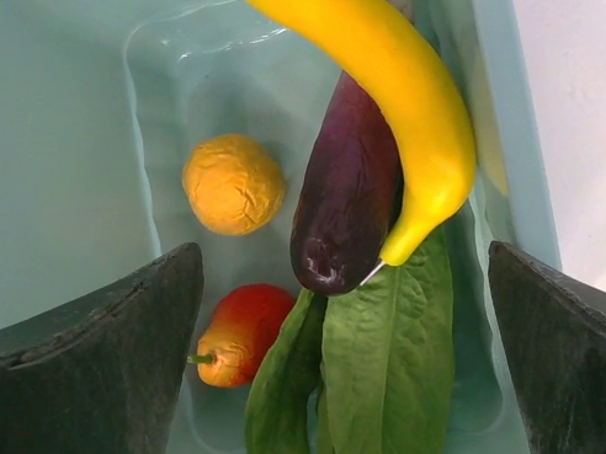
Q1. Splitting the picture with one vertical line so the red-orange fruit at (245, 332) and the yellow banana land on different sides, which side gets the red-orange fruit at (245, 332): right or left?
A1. Left

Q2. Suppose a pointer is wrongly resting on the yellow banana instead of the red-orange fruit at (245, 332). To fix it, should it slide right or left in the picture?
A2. Left

